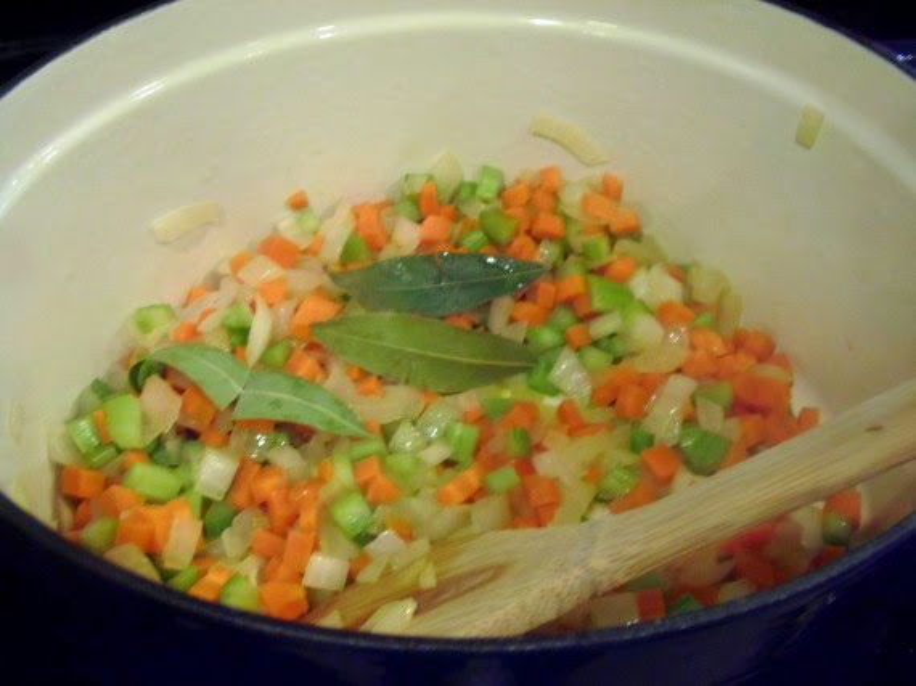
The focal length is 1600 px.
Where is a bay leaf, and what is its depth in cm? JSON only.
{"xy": [423, 351], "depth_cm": 47.2}
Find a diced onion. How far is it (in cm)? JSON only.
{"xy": [569, 138], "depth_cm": 50.5}
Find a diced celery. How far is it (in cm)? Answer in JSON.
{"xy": [153, 481], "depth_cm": 44.6}
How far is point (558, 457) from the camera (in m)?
0.465
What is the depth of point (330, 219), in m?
0.508
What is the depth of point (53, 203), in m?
0.448
